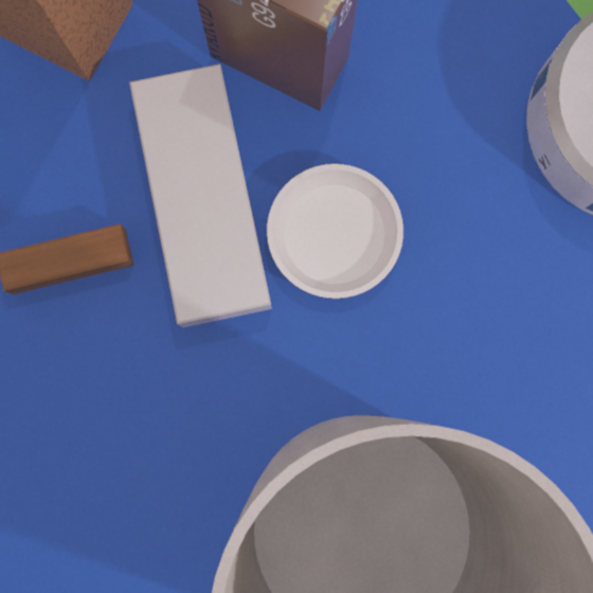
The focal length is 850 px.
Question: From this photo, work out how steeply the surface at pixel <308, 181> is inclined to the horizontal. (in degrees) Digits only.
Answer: 59

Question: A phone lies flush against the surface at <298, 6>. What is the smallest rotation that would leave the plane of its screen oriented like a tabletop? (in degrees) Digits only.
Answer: 1

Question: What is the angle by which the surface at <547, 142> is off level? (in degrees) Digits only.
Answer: 90

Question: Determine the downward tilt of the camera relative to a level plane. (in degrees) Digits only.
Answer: 83

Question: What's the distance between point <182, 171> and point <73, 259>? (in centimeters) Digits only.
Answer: 5.6

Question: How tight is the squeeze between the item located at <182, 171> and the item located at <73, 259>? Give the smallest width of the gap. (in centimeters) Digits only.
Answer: 1.5

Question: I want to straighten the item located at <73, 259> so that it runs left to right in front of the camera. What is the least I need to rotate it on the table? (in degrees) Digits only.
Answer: 14

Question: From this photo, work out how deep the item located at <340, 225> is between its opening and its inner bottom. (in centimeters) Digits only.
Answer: 0.8

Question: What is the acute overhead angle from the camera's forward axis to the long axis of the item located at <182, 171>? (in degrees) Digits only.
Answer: 14

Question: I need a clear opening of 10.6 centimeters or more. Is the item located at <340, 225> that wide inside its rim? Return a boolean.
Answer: False

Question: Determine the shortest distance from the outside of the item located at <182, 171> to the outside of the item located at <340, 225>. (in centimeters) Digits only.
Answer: 0.4

